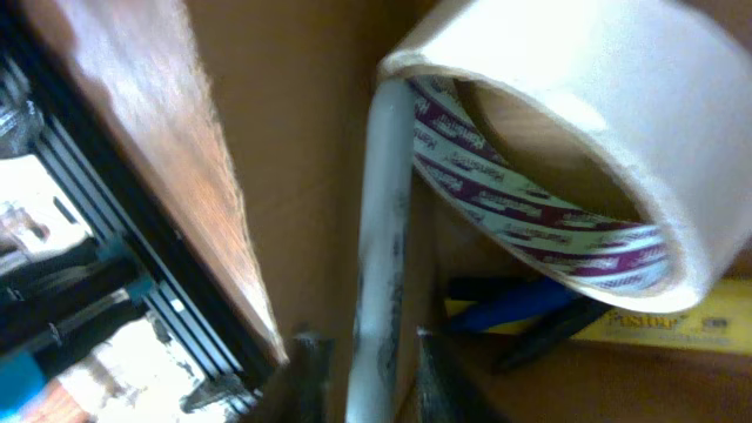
### how far to strafe and how far to raise or lower to aim at the roll
[cm] No need to be exact.
right: 4 cm, up: 6 cm

